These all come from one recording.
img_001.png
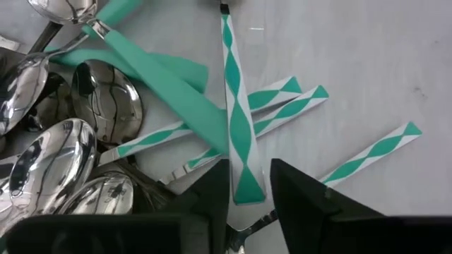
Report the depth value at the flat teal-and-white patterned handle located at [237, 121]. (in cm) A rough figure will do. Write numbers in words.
eleven centimetres
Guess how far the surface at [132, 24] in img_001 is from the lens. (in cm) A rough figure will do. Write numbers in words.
seventeen centimetres
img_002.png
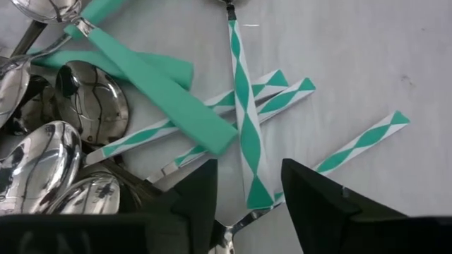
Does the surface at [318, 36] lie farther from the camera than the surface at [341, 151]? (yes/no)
yes
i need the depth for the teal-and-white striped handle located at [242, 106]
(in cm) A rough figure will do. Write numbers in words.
thirteen centimetres
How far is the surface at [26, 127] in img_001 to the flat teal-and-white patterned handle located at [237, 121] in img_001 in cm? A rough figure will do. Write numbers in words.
thirteen centimetres
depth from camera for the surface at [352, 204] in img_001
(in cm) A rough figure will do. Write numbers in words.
six centimetres
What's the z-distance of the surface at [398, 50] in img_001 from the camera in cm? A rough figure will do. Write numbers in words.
seventeen centimetres
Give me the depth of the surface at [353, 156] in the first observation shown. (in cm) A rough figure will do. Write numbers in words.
fourteen centimetres
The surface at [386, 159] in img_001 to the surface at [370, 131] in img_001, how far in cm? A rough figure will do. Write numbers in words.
two centimetres
